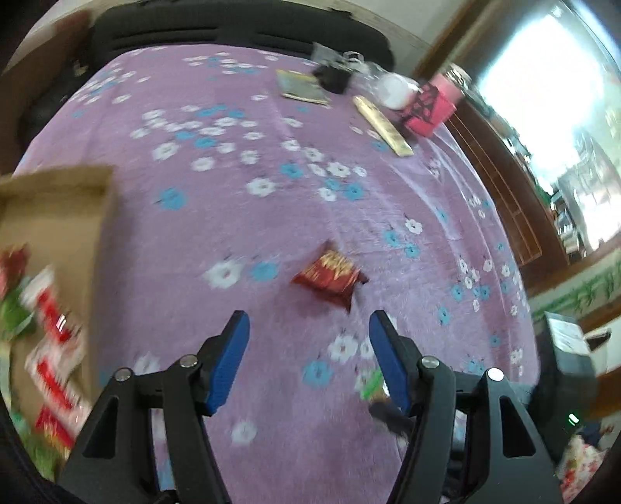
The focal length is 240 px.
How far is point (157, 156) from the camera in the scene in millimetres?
194

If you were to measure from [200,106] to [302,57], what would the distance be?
107.1 cm

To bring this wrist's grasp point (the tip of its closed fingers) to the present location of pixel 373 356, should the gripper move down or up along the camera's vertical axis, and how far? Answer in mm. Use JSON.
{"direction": "down", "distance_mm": 52}

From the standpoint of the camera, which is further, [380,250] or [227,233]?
[380,250]

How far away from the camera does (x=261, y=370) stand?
15.3 cm

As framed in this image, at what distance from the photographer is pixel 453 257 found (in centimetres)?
28.2

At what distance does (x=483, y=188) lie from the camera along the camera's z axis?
0.41m

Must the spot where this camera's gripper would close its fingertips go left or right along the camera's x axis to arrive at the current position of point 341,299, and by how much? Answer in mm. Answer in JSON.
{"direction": "right", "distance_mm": 24}

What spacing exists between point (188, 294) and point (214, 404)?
113 mm

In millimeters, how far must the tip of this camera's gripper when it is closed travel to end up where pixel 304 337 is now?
52

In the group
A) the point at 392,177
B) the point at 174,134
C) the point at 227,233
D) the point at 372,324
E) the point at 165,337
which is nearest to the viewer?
the point at 372,324

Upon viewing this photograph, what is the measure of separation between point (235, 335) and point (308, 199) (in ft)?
0.55

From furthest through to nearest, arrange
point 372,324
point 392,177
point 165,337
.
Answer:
1. point 392,177
2. point 165,337
3. point 372,324

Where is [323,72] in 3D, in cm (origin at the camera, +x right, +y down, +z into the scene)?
(3.0, -35.3, 36.0)

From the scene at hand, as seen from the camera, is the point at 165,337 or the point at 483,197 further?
the point at 483,197

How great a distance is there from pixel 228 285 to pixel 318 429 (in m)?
0.13

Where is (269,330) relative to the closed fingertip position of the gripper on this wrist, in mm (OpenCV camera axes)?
(-28, 20, 38)

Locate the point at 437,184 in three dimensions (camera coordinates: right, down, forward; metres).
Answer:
(0.219, -0.120, 0.348)

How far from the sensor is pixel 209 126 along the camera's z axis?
234mm

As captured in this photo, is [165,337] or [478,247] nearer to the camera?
[165,337]

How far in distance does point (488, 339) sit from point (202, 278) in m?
0.36

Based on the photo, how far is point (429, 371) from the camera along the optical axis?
67mm

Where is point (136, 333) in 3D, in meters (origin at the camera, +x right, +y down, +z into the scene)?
(-0.121, 0.055, 0.130)

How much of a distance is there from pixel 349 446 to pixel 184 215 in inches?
9.24

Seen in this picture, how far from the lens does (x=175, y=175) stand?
0.635 ft

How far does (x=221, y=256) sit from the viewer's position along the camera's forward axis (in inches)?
7.06

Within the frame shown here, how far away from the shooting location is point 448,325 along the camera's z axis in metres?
0.23
